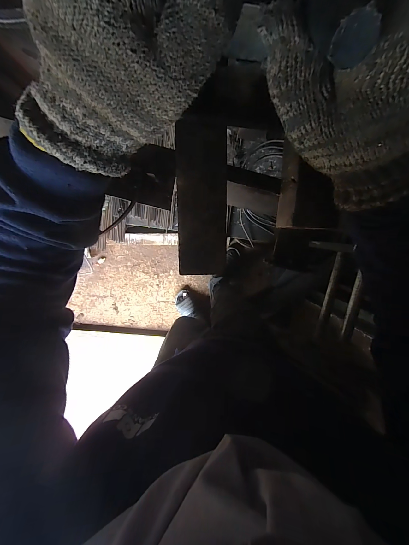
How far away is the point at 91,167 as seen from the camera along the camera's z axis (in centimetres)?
14.9

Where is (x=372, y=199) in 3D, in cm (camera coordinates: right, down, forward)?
(11.9, -5.2, 16.9)

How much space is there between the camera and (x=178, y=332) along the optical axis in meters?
0.72

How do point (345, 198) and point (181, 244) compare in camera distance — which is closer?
point (345, 198)

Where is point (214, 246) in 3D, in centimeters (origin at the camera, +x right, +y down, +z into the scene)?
(1.0, -2.6, 24.3)

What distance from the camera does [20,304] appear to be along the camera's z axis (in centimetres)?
21.1

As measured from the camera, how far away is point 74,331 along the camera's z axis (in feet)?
4.16

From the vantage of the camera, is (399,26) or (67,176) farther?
(67,176)

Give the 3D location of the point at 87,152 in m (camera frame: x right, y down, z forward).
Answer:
(-0.071, -0.072, 0.144)

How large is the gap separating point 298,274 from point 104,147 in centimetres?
102.4

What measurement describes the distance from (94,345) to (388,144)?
1.51m

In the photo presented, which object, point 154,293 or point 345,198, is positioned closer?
point 345,198

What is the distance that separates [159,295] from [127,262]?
239 millimetres

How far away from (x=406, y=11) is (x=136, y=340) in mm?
1548

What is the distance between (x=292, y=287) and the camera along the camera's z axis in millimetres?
1065

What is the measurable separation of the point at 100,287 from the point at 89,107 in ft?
4.03

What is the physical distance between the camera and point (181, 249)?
0.24 metres

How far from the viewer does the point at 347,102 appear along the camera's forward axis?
0.12 meters

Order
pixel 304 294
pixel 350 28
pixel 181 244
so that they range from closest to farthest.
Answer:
1. pixel 350 28
2. pixel 181 244
3. pixel 304 294

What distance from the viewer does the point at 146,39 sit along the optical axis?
0.11 m

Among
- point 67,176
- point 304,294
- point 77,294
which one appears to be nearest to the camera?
point 67,176

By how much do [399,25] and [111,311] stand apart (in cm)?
134.9

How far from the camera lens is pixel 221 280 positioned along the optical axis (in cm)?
110.7
